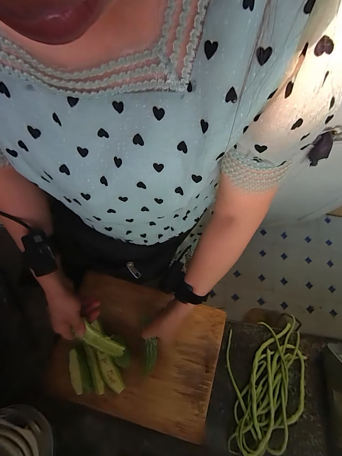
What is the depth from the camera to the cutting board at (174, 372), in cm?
50.4
